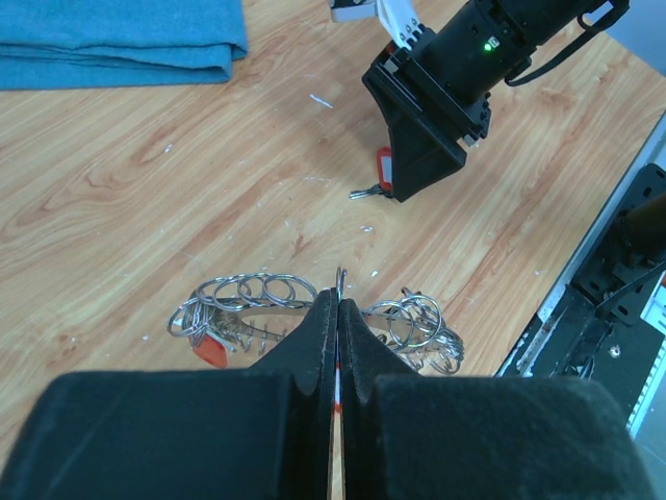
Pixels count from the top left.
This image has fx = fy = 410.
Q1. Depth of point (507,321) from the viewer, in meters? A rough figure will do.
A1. 0.37 m, roughly.

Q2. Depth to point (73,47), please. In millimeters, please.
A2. 362 mm from the camera.

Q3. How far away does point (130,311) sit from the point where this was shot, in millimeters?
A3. Close to 317 mm.

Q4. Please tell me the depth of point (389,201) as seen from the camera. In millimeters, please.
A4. 390 mm or so.

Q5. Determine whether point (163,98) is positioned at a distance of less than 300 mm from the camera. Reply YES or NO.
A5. NO.

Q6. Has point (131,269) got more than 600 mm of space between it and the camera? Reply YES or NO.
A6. NO.

